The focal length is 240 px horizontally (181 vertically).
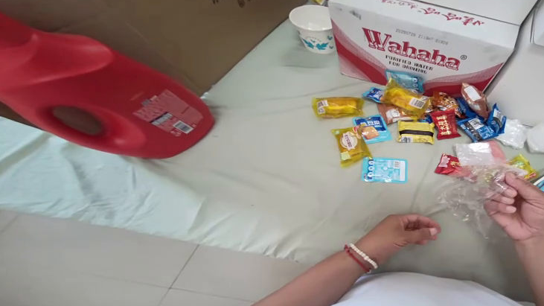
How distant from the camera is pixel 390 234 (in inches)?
11.69

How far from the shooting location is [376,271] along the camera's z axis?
35.4cm

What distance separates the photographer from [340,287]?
29.7 cm

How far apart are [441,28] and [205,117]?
478 millimetres

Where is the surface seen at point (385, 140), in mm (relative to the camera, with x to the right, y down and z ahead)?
(215, -44, 472)

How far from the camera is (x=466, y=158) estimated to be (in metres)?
0.364

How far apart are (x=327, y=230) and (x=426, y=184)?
8.41 inches

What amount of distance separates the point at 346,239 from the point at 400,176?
18.5 cm

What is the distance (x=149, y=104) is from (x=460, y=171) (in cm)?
51.9

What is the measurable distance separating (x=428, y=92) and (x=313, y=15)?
0.364 m

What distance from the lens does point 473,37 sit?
1.062 feet

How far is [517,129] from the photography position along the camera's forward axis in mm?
355

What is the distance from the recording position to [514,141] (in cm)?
35.0

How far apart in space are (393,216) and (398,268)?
0.134m

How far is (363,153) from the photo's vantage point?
0.454 m

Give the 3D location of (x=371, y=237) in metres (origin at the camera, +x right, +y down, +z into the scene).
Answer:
(0.121, 0.156, 0.307)

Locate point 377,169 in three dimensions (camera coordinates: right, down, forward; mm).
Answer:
(181, 38, 435)

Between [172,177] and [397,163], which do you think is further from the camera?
[172,177]

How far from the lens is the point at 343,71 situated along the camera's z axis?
0.597 meters
